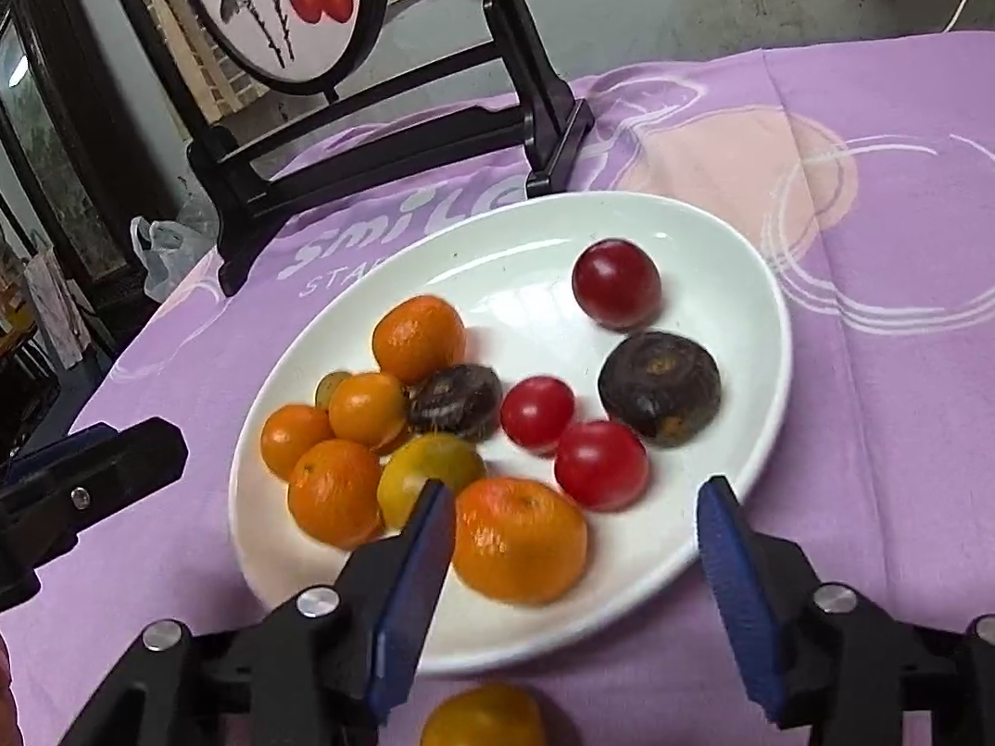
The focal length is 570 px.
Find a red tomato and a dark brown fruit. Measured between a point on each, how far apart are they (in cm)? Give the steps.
Red tomato: at (599, 459), depth ≈ 18.0 cm
Dark brown fruit: at (657, 383), depth ≈ 19.6 cm
Gap in the image plane ≈ 3.1 cm
Depth gap = 19.6 − 18.0 = 1.6 cm
Total distance = √(gap in the image plane² + depth gap²) = √(3.1² + 1.6²) = 3.5 cm
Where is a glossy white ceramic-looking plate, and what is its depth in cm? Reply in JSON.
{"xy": [502, 267], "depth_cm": 31.3}
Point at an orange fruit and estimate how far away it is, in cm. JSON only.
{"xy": [518, 534], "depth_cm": 15.8}
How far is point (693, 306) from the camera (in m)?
0.246
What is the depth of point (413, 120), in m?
0.557
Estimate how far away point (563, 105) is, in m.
0.406
